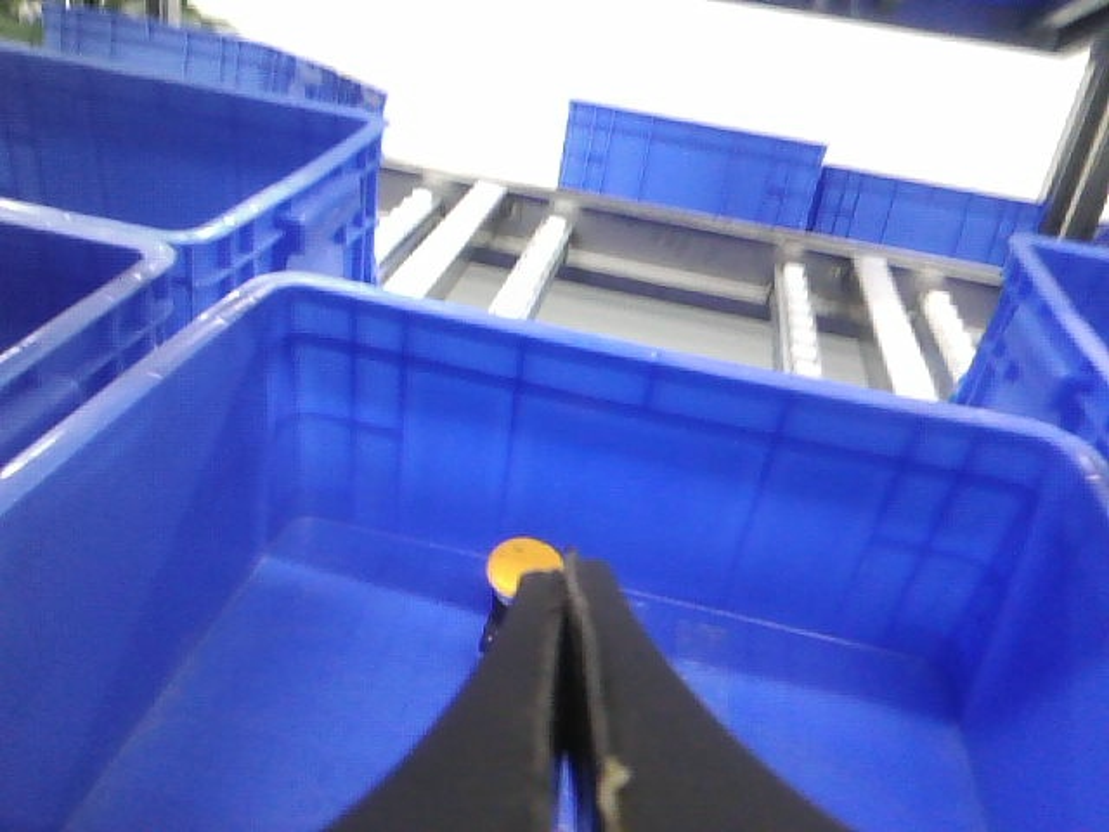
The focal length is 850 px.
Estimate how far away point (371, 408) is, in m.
0.478
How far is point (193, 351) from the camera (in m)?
0.381
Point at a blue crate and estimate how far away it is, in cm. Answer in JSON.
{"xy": [626, 155], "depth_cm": 143.7}
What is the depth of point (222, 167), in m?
0.772
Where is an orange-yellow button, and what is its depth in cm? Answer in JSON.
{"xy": [522, 555], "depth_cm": 41.9}
